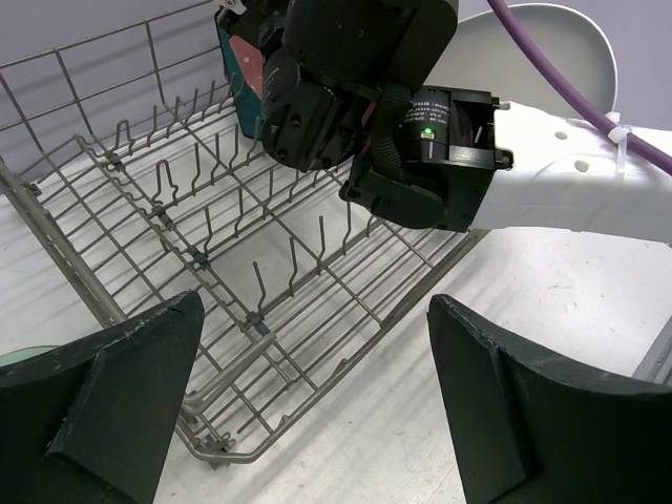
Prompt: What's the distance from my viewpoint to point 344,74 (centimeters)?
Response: 19.3 centimeters

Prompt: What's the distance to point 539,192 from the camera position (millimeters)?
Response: 226 millimeters

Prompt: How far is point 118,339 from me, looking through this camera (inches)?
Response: 3.8 inches

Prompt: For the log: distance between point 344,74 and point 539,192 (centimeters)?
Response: 12.4 centimeters

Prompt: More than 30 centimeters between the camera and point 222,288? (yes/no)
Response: yes

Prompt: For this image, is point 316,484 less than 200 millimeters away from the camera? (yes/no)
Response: no

